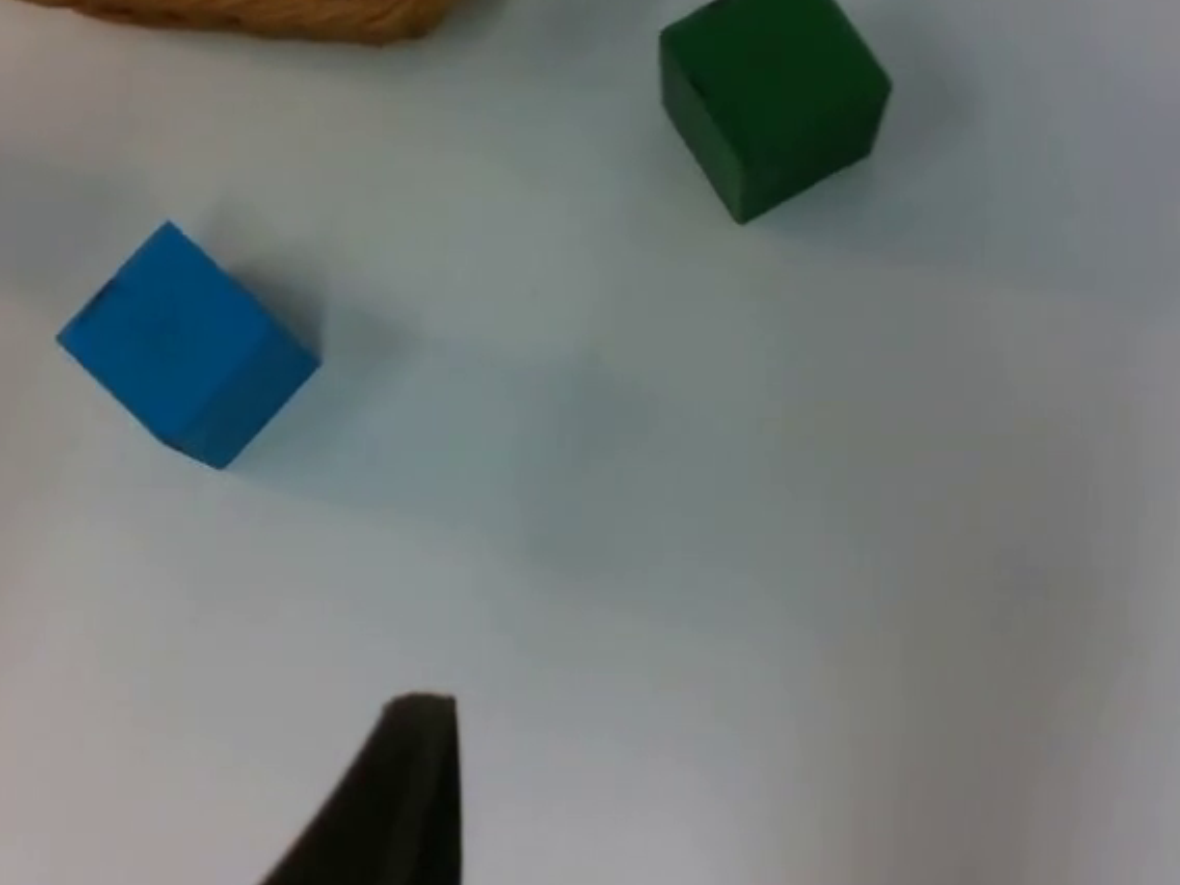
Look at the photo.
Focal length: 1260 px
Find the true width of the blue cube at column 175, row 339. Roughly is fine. 7 cm.
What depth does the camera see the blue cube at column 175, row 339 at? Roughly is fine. 37 cm.
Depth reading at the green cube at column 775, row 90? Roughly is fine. 37 cm.
